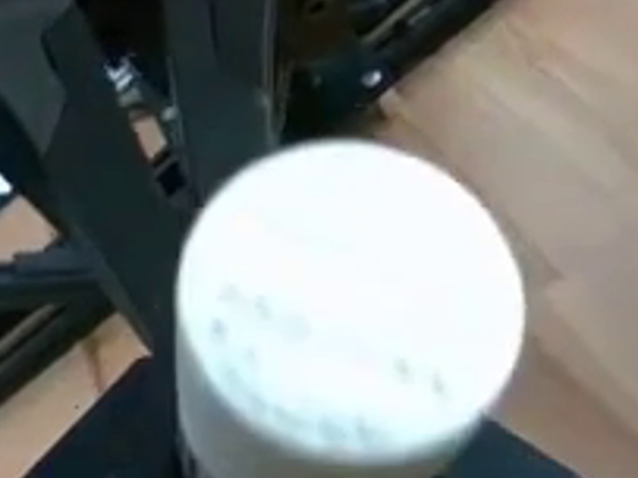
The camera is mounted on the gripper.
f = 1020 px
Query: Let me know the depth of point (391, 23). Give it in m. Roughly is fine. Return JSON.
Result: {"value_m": 0.59}
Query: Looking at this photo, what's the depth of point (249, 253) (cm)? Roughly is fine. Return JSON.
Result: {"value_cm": 7}
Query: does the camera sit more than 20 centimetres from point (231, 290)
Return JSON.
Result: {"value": false}
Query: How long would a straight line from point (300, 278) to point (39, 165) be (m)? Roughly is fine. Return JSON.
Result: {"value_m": 0.08}
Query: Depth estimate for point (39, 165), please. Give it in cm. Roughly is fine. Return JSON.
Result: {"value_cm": 14}
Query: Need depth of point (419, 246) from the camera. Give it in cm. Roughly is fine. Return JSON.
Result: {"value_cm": 7}
